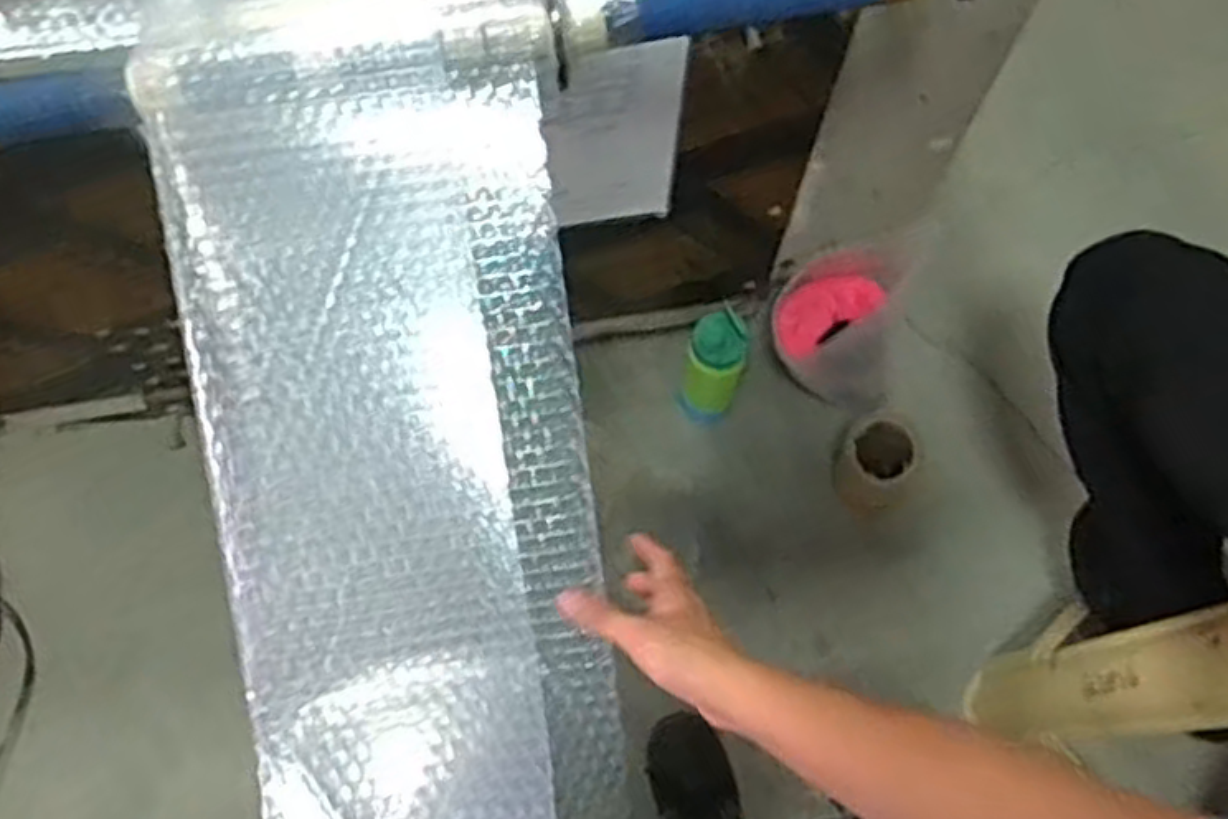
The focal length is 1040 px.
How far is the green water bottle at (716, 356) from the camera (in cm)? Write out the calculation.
Endpoints: (727, 304), (707, 421)
True size ≈ 15.0 cm
Apparent size = √((727 - 707)² + (421 - 304)²) = 119 px
Depth = focal length × true size / apparent size = 1040 × 15.0 / 119 = 131.1 cm
